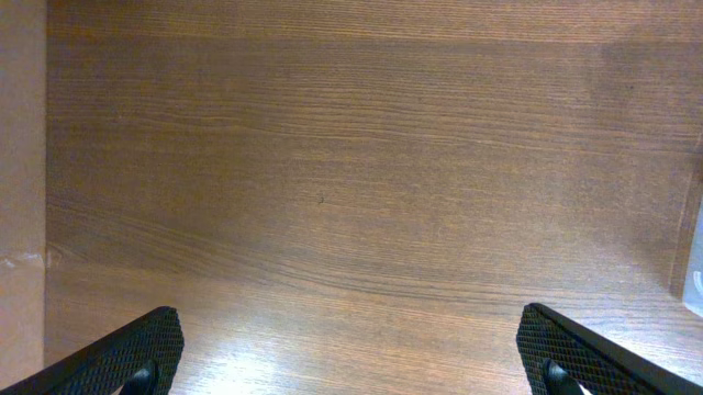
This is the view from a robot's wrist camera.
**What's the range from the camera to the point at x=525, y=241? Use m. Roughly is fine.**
0.35

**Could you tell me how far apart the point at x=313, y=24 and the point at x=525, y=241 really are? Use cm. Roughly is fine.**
32

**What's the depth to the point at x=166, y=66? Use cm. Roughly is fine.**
41

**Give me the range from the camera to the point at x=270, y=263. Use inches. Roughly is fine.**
16

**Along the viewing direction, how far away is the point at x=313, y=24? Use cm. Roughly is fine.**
38

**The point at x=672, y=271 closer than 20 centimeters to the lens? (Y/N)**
N

